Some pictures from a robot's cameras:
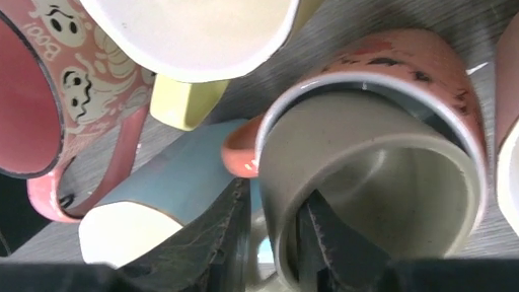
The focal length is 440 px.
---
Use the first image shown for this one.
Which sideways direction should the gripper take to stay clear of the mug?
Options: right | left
right

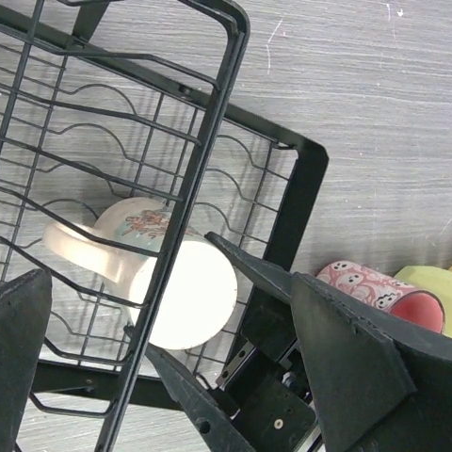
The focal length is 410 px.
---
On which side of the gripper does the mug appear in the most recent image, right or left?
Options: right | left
right

